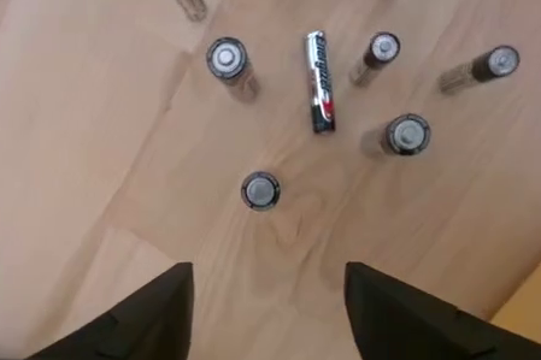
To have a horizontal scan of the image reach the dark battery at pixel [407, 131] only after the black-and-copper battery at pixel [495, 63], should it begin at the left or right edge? right
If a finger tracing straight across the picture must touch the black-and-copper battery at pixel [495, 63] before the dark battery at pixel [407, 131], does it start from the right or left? right
